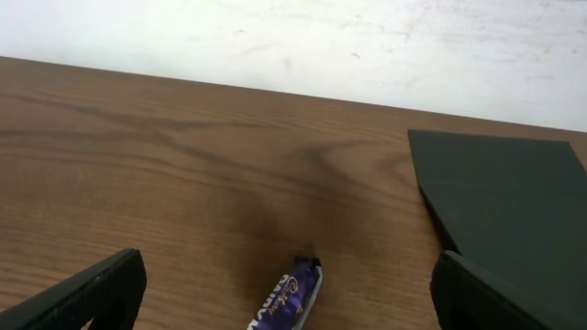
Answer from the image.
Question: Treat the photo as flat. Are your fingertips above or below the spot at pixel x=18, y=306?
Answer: In the photo, the fingertips are above the spot at pixel x=18, y=306.

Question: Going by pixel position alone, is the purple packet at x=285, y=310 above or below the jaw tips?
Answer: The purple packet at x=285, y=310 appears below the jaw tips in the picture.

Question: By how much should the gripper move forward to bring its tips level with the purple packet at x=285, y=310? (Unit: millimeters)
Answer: Still 94 millimeters.

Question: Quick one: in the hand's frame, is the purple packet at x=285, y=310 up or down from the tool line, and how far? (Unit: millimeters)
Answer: Shift 141 millimeters down.

